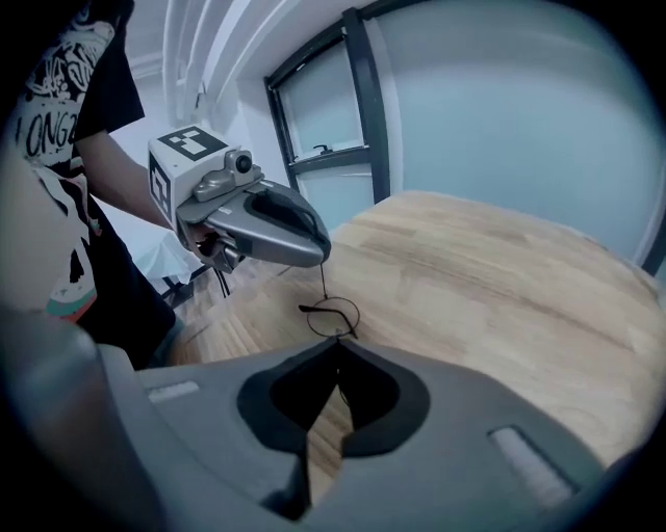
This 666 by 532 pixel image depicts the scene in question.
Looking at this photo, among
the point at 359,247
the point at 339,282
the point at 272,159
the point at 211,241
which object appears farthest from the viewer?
the point at 272,159

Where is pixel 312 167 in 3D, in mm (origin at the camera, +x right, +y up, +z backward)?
(-182, 776, -1182)

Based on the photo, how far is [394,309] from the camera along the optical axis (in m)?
0.156

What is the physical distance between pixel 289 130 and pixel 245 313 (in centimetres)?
159.9

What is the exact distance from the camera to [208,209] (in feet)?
0.355

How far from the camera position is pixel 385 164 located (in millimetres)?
789

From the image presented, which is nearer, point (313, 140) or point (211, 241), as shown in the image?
point (211, 241)

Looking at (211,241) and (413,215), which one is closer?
(211,241)

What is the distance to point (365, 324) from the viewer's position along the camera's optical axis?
0.148 meters

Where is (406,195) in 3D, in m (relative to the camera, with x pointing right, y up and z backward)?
(0.245, 0.225, -0.489)

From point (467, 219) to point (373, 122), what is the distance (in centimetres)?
74.3

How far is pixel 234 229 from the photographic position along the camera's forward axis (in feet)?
0.363

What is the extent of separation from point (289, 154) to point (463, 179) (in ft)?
4.454

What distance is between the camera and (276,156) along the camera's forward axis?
48.40 inches

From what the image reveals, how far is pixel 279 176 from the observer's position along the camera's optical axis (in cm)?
132.1

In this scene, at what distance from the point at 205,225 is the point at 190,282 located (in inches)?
114.54

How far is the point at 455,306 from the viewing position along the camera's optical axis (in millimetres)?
141
